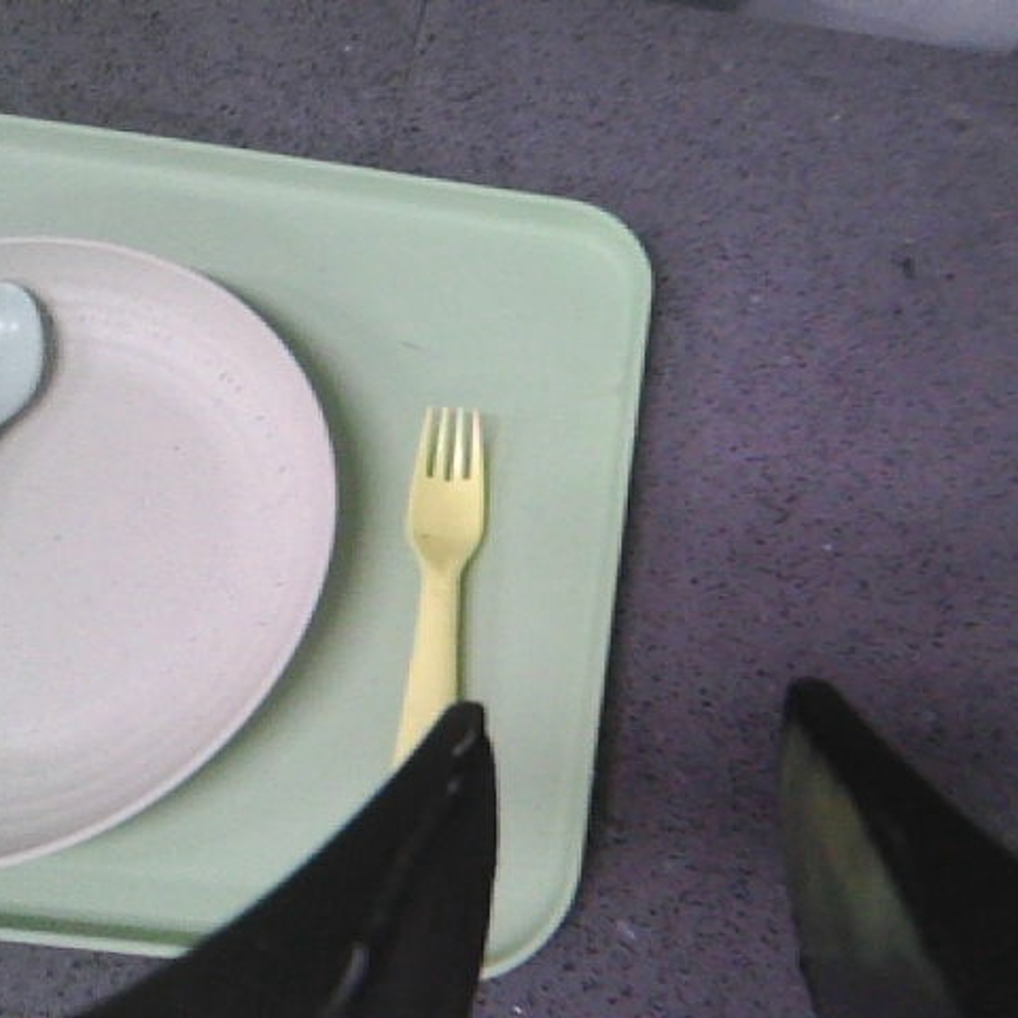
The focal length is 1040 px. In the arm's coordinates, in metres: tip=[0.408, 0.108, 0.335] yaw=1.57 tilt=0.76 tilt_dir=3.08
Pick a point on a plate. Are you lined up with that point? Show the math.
Plate: at (147, 535)
Spot straight below the gripper: (613, 874)
Gap right in the picture ≈ -0.151 m
Gap up in the picture ≈ 0.105 m
Picture right, in the arm's axes = (cos(yaw), sin(yaw)) = (cos(1.57), sin(1.57)) = (0.001, 1.000)
Picture up, in the arm's axes = (-sin(yaw), cos(yaw)) = (-1.000, 0.001)
Move = gap right * picture right + gap up * picture up = -0.151 * (0.001, 1.000) + 0.105 * (-1.000, 0.001) = (-0.105, -0.151) m
Target = tip + move = (0.408, 0.108) + (-0.105, -0.151) = (0.303, -0.043) m
Distance to move = sqrt((-0.105)^2 + (-0.151)^2) = 0.184 m
Lined up (within 0.02 m)? 0.184 >= 0.02, so no
